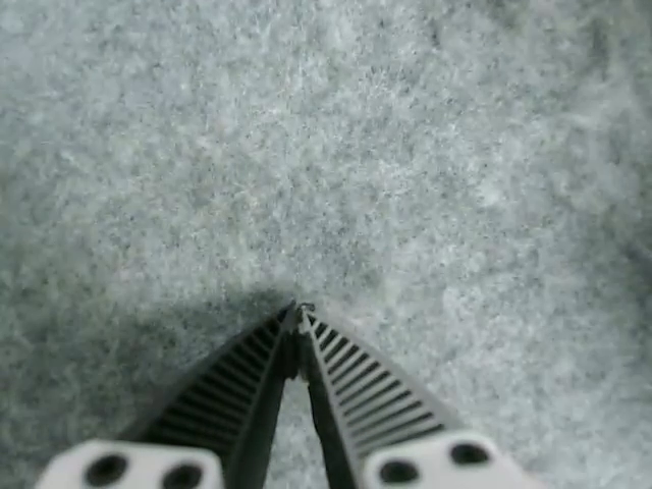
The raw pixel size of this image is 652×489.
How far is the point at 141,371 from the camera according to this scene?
12.9 cm

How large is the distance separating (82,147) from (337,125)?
0.075 metres

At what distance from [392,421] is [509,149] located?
8.8cm

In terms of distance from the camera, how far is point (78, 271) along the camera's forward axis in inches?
5.19

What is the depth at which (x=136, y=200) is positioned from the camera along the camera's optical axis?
13.4cm

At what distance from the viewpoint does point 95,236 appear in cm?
13.3

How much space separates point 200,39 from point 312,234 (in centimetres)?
6.8

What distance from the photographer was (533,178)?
132mm

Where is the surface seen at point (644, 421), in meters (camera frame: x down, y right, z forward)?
(0.049, 0.088, 0.127)

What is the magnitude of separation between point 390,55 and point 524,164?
0.050 meters

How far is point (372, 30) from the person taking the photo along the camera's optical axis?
0.138m

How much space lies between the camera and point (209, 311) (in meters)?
0.130

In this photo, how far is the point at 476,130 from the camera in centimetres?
13.4

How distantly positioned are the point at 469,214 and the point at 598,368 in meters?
0.055

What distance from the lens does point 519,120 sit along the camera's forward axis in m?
0.134

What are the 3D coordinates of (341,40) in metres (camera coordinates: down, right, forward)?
(-0.061, 0.005, 0.137)

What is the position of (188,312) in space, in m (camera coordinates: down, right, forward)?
(0.019, -0.039, 0.130)

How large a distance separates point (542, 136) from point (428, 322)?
0.208 feet
